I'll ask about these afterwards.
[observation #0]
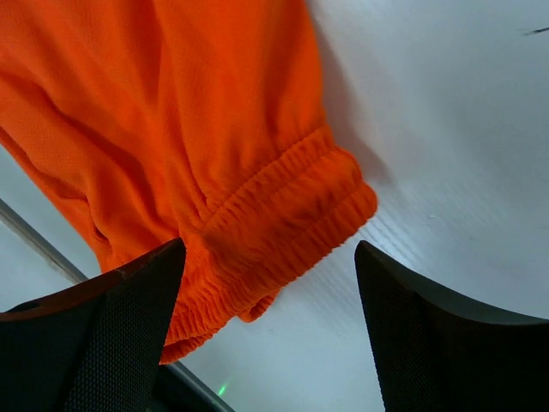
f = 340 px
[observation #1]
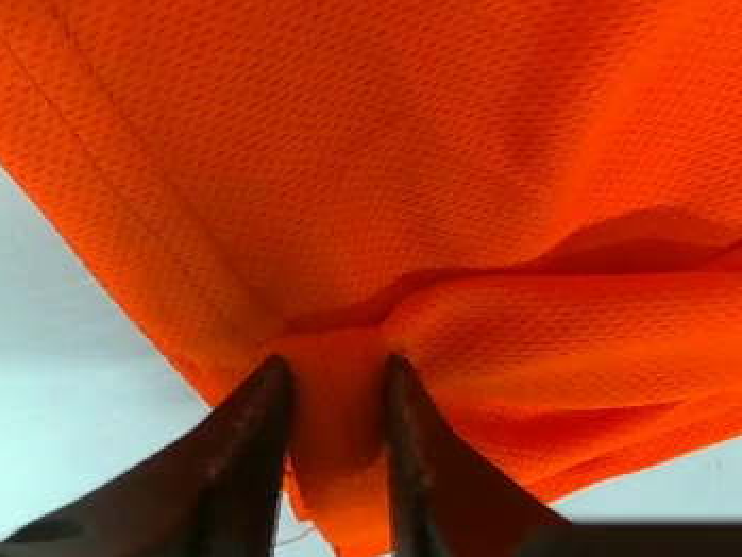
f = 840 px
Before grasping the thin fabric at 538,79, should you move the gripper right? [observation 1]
Yes.

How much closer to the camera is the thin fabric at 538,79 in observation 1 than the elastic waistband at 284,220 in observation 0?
27 mm.

